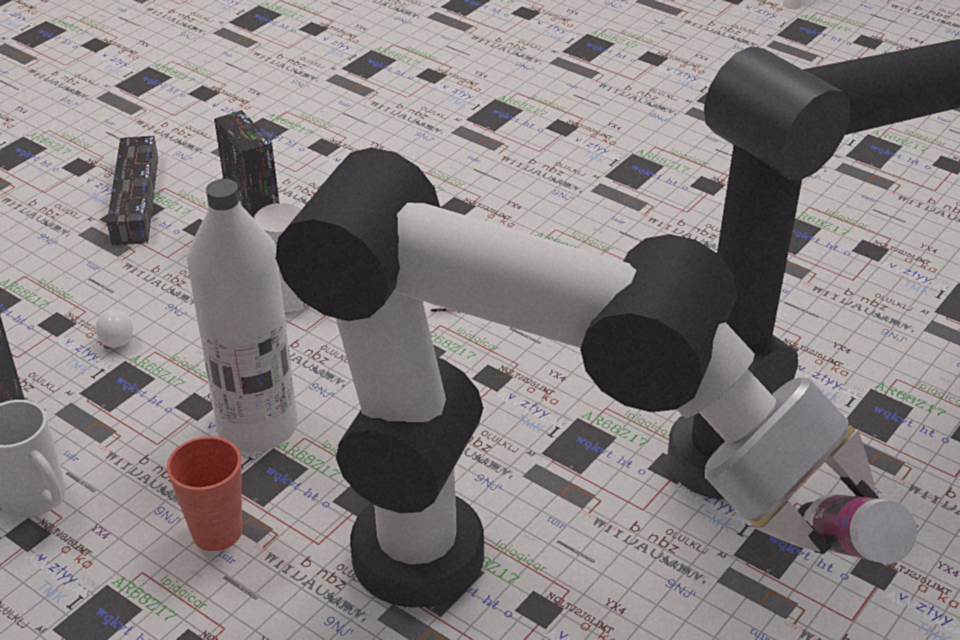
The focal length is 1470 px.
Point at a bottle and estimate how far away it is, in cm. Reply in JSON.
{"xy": [863, 526], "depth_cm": 112.9}
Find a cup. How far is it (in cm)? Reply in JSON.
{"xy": [213, 503], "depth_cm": 140.9}
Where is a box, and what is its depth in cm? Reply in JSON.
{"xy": [133, 191], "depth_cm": 187.3}
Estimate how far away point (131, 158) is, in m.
1.930
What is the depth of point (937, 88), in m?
1.356
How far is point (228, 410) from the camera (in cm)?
153.5
